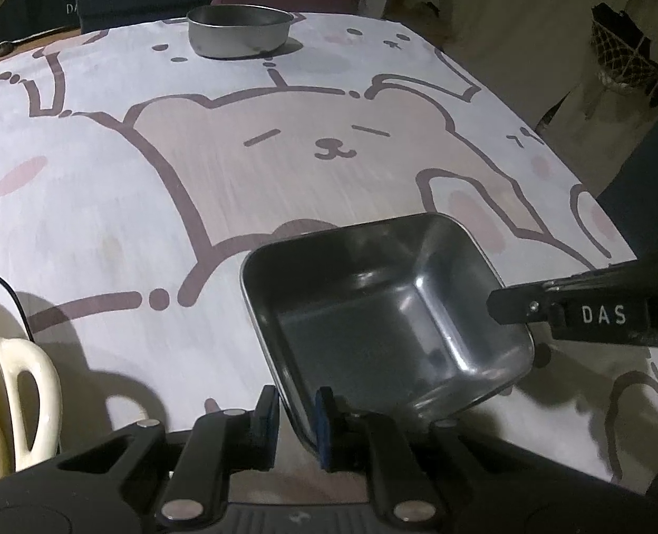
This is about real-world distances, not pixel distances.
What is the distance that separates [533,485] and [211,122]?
1.082 ft

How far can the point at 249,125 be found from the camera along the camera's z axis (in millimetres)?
317

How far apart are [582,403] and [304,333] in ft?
0.712

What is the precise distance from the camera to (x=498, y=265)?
0.958ft

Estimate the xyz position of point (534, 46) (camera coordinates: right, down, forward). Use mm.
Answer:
(1371, -1480, 2049)

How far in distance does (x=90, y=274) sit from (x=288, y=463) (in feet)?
0.517

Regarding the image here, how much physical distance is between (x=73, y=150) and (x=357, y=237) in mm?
239

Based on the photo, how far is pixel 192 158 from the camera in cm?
27.9

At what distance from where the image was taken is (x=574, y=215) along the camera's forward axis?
0.374m

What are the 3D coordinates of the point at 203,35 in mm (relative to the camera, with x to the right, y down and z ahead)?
(-125, -248, 348)

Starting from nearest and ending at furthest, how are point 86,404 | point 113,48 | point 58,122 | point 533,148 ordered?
1. point 86,404
2. point 58,122
3. point 113,48
4. point 533,148

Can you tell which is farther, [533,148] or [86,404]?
[533,148]

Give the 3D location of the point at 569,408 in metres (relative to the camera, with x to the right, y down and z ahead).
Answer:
(0.176, 0.096, 0.233)

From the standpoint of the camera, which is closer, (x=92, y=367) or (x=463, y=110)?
(x=92, y=367)

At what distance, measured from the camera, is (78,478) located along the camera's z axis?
56 mm

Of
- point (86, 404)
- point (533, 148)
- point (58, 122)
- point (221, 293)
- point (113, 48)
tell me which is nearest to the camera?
point (86, 404)

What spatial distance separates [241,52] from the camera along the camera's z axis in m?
0.378

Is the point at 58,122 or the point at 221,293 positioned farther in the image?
the point at 58,122

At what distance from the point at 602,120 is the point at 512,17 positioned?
954 mm

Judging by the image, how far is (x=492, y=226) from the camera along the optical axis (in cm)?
31.7

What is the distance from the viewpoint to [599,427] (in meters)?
0.230

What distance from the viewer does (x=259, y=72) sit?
1.236ft

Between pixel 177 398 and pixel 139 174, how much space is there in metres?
0.169
